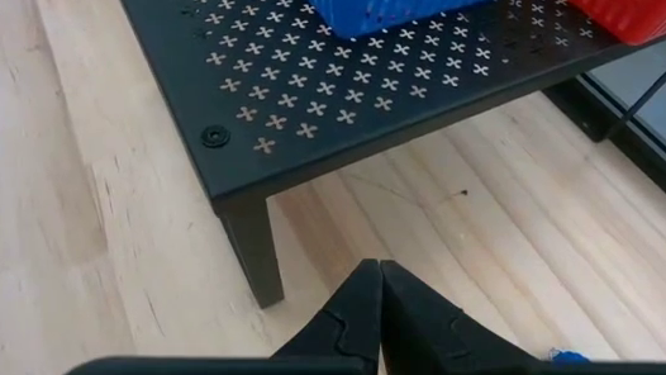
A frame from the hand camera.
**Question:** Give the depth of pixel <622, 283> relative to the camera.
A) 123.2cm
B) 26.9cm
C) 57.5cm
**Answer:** B

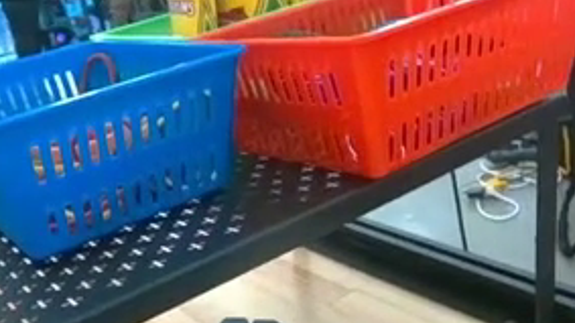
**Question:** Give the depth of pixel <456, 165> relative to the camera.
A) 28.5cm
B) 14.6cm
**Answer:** A

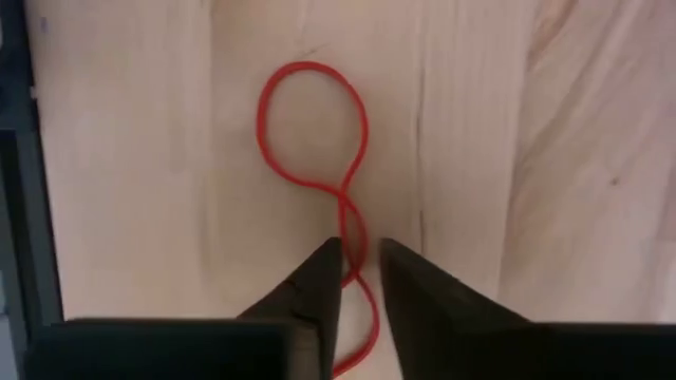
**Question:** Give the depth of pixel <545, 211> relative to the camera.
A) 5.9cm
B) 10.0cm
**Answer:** B

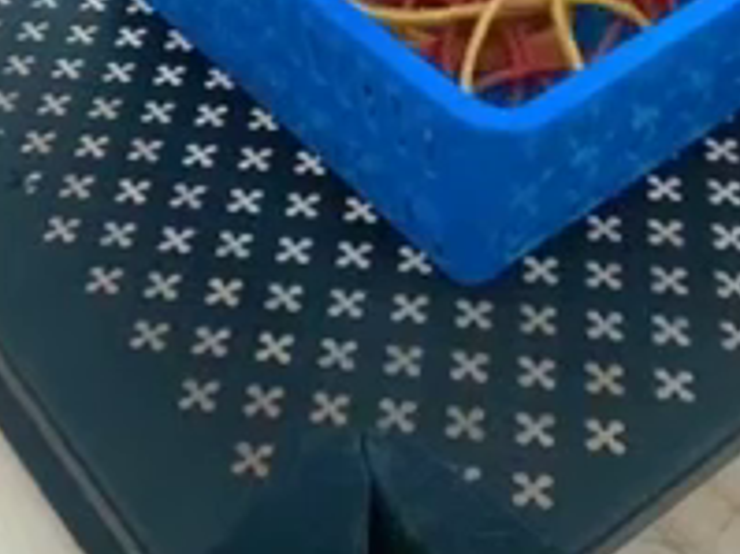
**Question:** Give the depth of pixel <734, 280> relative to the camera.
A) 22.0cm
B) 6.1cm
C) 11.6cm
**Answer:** A

